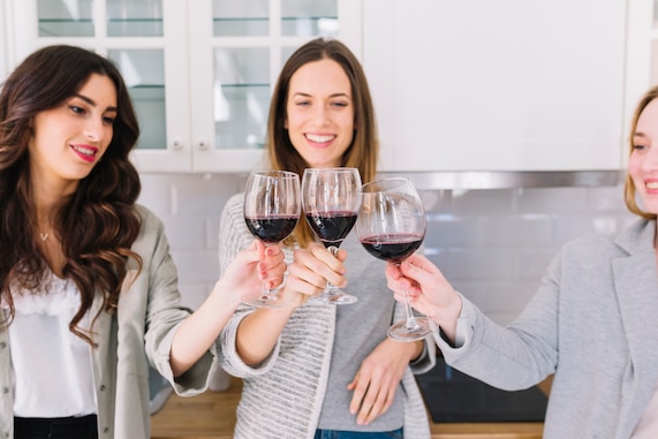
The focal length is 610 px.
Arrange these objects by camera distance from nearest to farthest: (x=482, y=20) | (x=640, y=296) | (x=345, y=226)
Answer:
(x=345, y=226) → (x=640, y=296) → (x=482, y=20)

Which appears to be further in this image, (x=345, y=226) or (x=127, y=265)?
(x=127, y=265)

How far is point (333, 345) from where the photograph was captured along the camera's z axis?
4.33ft

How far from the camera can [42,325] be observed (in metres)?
1.24

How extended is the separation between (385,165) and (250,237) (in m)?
0.48

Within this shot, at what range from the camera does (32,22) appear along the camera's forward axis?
5.15ft

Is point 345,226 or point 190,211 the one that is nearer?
point 345,226

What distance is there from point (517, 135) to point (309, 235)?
2.11 feet

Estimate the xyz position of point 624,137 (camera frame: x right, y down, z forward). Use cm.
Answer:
(78, -21, 162)

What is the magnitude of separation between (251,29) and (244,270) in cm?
80

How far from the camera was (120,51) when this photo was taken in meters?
1.62

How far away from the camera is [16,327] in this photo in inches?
48.2

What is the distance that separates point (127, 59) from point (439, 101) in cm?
83

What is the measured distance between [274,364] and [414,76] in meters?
0.81

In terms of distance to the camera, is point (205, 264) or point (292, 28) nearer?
point (292, 28)

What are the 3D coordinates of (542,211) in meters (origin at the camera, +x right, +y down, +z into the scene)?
(0.71, -0.03, 2.05)

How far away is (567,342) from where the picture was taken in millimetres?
1268

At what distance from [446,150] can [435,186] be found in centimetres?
10

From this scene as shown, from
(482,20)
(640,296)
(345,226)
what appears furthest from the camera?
(482,20)

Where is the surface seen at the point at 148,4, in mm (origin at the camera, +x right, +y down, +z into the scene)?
(-473, -564, 1606)

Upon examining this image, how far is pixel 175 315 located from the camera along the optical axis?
128cm

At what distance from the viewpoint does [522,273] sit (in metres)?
2.07

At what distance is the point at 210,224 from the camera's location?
6.62 ft
